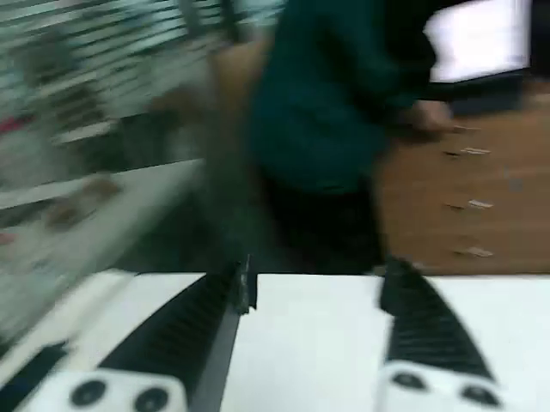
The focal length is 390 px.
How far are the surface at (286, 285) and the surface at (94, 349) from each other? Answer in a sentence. In the real scene, the surface at (286, 285) and the surface at (94, 349) are separated by 0.288 m, point to point.
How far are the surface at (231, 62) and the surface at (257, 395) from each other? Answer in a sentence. In the real scene, the surface at (231, 62) and the surface at (257, 395) are separated by 1.019 m, point to point.
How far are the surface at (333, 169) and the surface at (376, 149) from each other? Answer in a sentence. In the real scene, the surface at (333, 169) and the surface at (376, 149) are separated by 0.100 m, point to point.
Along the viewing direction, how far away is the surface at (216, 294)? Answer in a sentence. Looking through the camera, the surface at (216, 294) is about 0.110 m away.
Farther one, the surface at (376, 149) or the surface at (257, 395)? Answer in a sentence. In terms of distance to the camera, between the surface at (376, 149) and the surface at (257, 395) the larger belongs to the surface at (376, 149).
